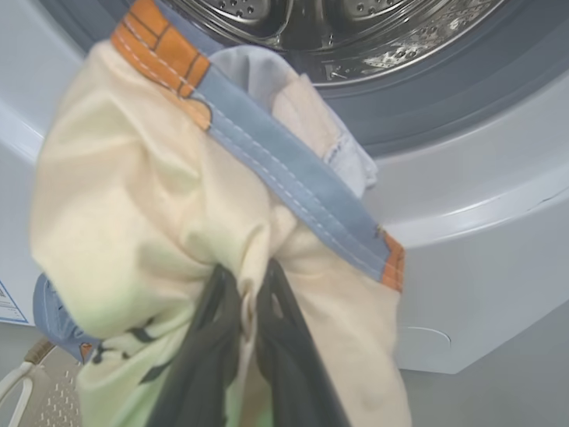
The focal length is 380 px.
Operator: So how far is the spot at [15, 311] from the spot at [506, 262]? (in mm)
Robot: I get 458 millimetres.
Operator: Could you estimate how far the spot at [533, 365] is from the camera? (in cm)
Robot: The spot at [533, 365] sits about 54 centimetres away.
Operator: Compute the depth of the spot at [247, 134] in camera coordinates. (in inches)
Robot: The depth is 3 inches.
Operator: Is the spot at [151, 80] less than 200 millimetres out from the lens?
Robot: yep
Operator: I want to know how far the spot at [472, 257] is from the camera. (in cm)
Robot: It's roughly 30 centimetres from the lens.
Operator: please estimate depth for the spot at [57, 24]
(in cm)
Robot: It's 18 centimetres away.
